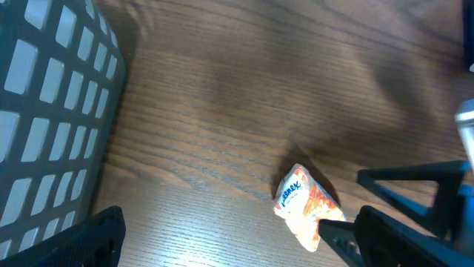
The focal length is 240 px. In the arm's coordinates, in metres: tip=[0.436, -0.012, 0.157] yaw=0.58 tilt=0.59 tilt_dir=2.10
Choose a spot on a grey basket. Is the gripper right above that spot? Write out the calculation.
Grey basket: pixel (63, 65)
Spot straight below the gripper: (232, 185)
Offset right in the picture ≈ -0.108 m
Offset up in the picture ≈ 0.082 m
Picture right, in the arm's axes = (cos(yaw), sin(yaw)) = (cos(0.58), sin(0.58)) = (0.836, 0.548)
Picture up, in the arm's axes = (-sin(yaw), cos(yaw)) = (-0.548, 0.836)
Move = offset right · picture right + offset up · picture up = -0.108 · (0.836, 0.548) + 0.082 · (-0.548, 0.836) = (-0.135, 0.009) m
Target = tip + move = (0.436, -0.012) + (-0.135, 0.009) = (0.301, -0.003) m
Length of the move = √((-0.135)² + 0.009²) = 0.135 m
Lined up (within 0.02 m)? 0.135 ≥ 0.02, so no
